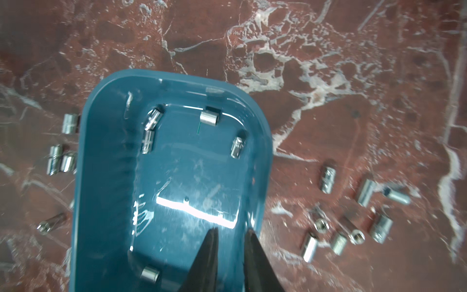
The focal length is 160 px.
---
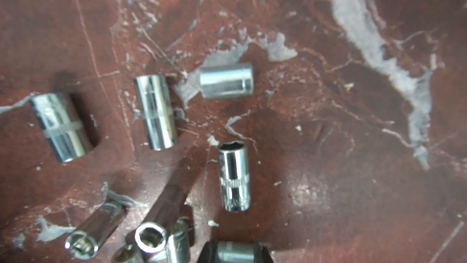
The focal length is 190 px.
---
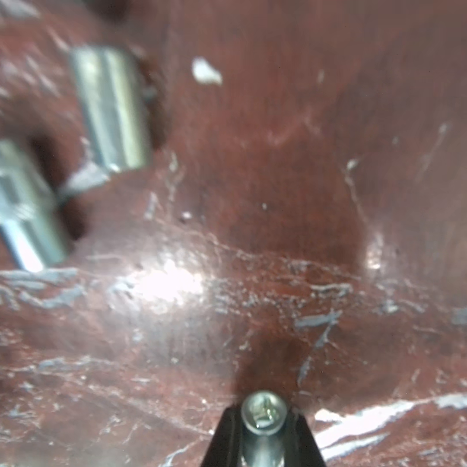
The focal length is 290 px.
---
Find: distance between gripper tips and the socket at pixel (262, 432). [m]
About 0.006m.

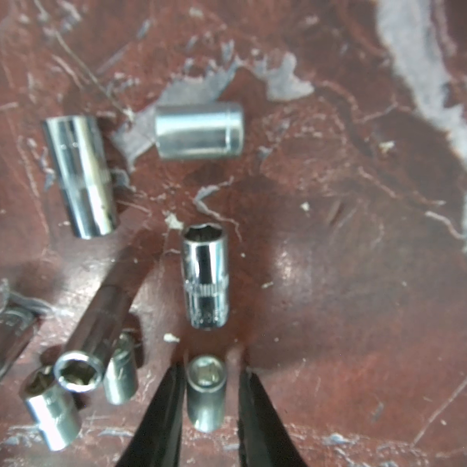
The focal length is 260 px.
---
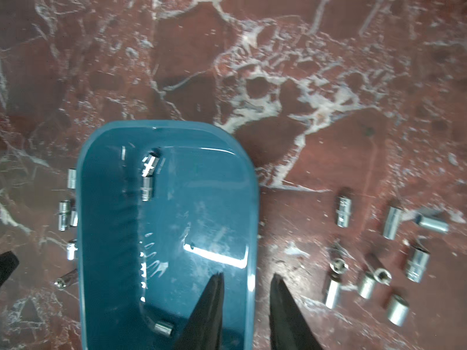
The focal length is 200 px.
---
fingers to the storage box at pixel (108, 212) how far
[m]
About 0.176m.

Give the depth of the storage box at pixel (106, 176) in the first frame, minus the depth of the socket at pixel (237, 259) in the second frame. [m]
0.080m.

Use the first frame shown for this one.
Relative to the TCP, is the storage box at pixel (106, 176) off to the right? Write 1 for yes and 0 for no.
0

